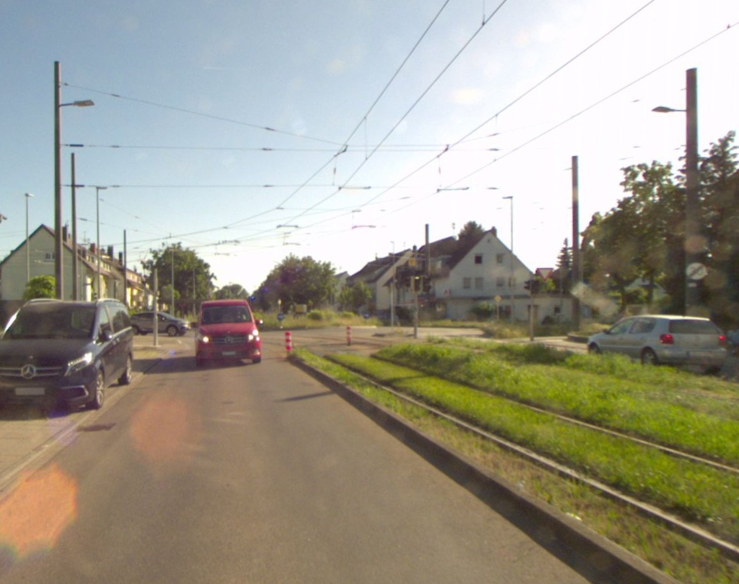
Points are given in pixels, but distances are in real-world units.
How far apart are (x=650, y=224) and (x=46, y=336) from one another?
5005 cm

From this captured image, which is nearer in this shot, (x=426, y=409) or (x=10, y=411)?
(x=10, y=411)

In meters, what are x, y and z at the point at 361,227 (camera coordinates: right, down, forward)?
(-0.88, -3.23, 31.03)

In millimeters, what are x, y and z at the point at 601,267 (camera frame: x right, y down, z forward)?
(20733, -2202, 64374)

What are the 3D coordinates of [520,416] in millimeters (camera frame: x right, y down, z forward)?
(1917, 1769, 8962)

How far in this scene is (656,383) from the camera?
1387cm

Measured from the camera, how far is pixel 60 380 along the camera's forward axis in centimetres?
821

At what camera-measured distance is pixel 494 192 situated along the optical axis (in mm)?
22328

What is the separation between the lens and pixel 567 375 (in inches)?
574

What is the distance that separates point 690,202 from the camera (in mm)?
24331

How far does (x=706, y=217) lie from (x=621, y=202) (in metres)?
28.6

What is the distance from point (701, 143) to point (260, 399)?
19.9 m

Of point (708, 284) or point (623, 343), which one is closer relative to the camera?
point (623, 343)

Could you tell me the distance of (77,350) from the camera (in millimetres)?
8827

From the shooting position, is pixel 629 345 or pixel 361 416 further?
pixel 629 345

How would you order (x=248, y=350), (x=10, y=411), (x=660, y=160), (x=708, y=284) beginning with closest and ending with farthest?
1. (x=10, y=411)
2. (x=248, y=350)
3. (x=708, y=284)
4. (x=660, y=160)

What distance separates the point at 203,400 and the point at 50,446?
407 cm

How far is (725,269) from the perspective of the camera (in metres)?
26.3

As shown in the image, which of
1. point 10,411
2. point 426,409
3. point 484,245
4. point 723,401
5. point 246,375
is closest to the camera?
point 10,411

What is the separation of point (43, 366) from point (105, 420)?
1.35 m

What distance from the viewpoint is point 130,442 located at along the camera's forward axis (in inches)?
288

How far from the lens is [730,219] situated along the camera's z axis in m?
26.2

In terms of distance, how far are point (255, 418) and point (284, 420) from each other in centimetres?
52
